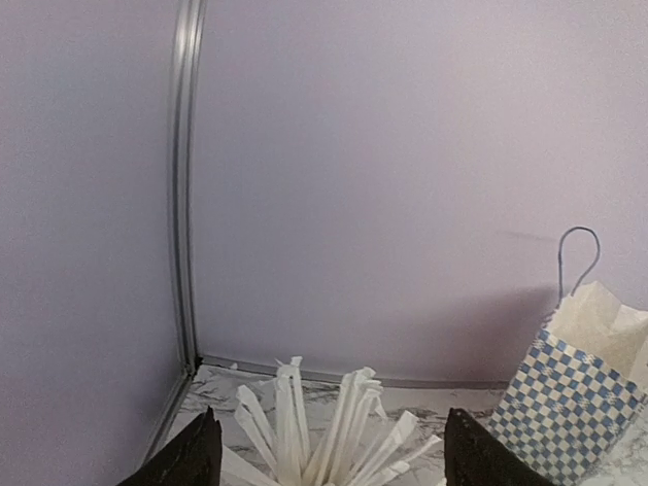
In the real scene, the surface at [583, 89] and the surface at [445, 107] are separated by 276 mm, point to point.
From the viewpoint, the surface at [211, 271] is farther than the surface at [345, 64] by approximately 124 mm.
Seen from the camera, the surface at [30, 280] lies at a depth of 251 mm.
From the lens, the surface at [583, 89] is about 446 mm away.
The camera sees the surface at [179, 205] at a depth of 532 mm.
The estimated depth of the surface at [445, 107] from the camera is 472 mm.
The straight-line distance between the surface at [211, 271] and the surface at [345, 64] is 396 mm.
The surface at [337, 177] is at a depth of 514 mm.
